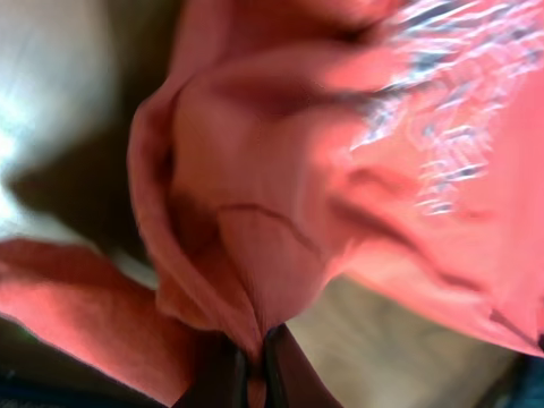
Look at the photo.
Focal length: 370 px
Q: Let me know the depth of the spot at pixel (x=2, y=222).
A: The camera is separated from the spot at pixel (x=2, y=222) by 17.4 cm.
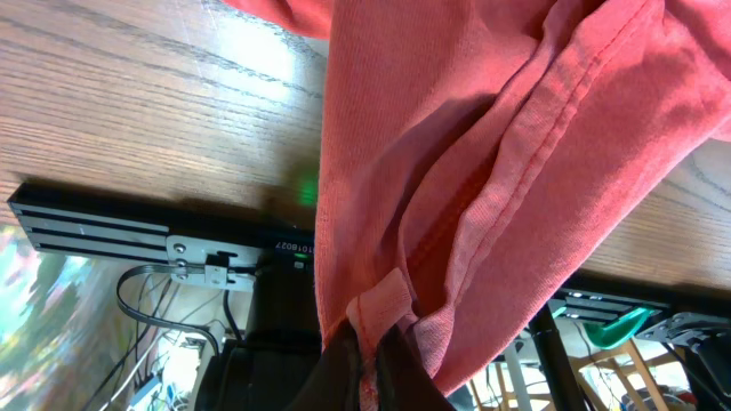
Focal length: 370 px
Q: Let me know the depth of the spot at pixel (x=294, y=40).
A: The camera is separated from the spot at pixel (x=294, y=40) by 19.9 cm.
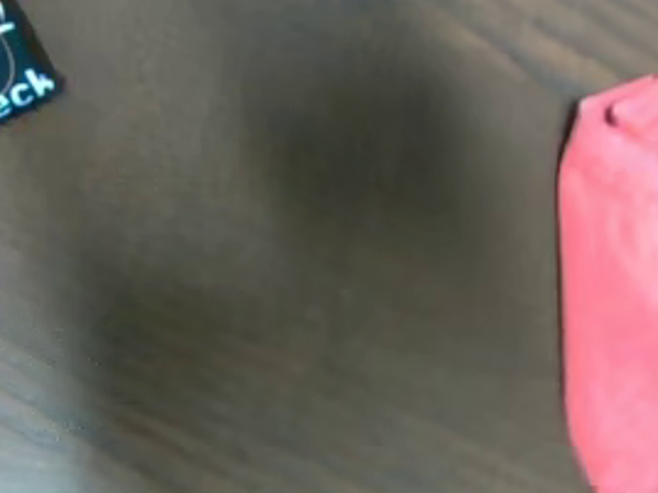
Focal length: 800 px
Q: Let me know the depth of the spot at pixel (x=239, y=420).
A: The camera is separated from the spot at pixel (x=239, y=420) by 24.3 cm.
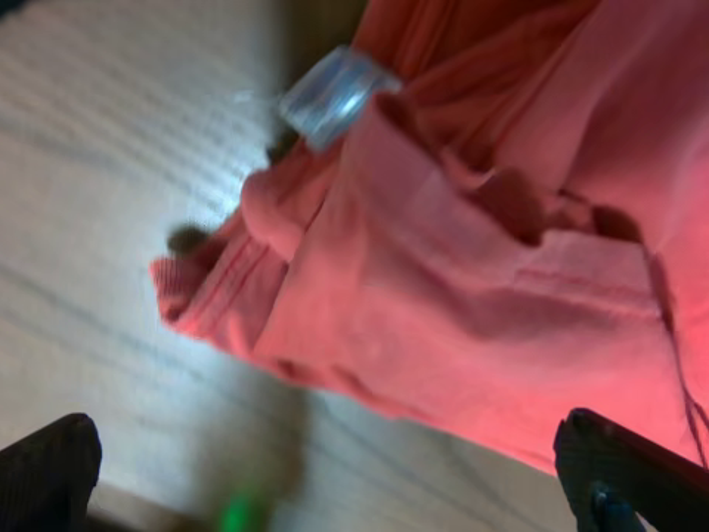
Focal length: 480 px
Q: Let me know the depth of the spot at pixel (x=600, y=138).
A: The camera is separated from the spot at pixel (x=600, y=138) by 12.2 cm.
